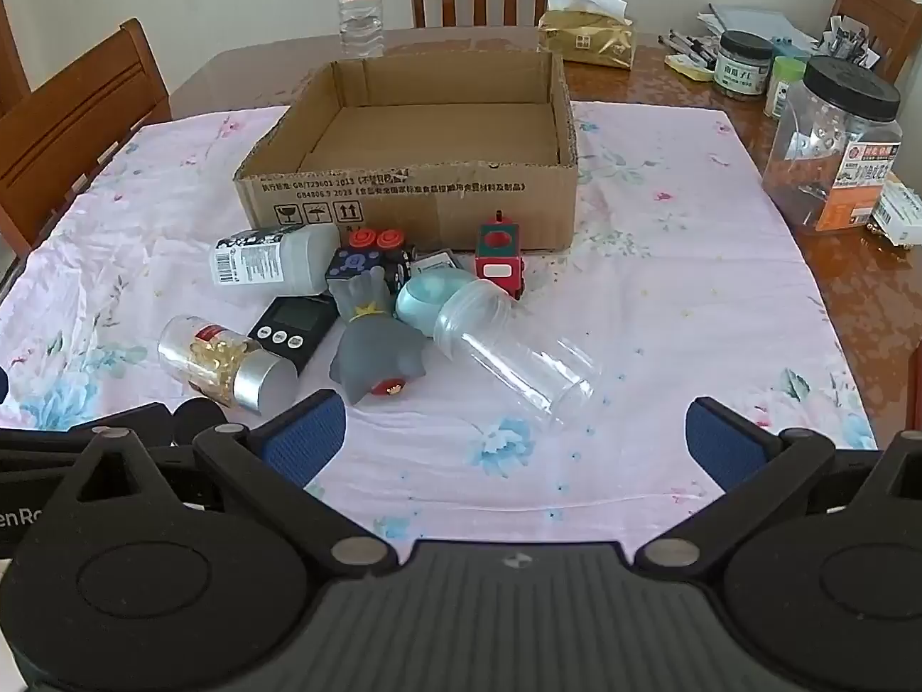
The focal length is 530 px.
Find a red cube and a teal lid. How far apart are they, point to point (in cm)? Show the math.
Red cube: pixel (498, 257), depth ≈ 32.8 cm
Teal lid: pixel (428, 302), depth ≈ 30.5 cm
Difference across the image ≈ 4.8 cm
Depth difference = 32.8 − 30.5 = 2.3 cm
Total distance = √(difference across the image² + depth difference²) = √(4.8² + 2.3²) = 5.3 cm
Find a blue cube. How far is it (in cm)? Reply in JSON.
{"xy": [367, 260], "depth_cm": 33.7}
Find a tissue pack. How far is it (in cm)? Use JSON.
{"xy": [587, 36], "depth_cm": 64.7}
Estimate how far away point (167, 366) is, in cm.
28.0
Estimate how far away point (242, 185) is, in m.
0.34
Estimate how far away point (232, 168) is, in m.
0.49
